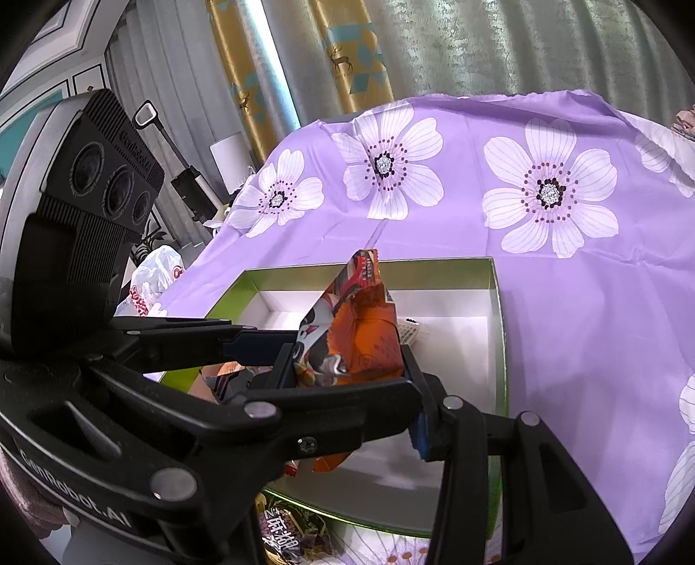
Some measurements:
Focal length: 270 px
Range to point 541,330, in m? approximately 0.199 metres
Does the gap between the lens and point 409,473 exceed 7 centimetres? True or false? true
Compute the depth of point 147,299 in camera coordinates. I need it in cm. approximately 67.6 centimetres
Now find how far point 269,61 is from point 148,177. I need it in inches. approximately 41.8 inches
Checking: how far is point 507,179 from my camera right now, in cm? approximately 33.9 centimetres
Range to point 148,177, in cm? approximately 9.1 centimetres
